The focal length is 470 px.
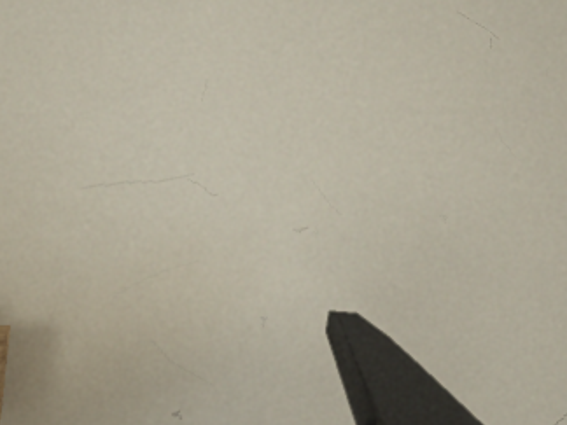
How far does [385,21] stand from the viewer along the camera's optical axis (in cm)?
19.7

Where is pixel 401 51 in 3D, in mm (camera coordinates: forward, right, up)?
(200, 46, 66)

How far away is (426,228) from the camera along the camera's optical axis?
0.193m

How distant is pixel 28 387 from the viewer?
0.385 ft

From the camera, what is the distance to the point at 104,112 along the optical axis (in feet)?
0.444

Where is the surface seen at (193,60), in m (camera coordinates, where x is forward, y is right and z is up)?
(0.153, -0.031, 0.051)

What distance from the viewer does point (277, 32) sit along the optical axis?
17.1 centimetres

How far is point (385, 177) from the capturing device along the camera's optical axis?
0.187m

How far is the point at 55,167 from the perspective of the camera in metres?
0.126

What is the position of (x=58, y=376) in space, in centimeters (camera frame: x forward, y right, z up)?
(12.1, -6.2, -4.5)

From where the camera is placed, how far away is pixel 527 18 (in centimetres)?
24.2

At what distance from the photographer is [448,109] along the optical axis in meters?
0.208
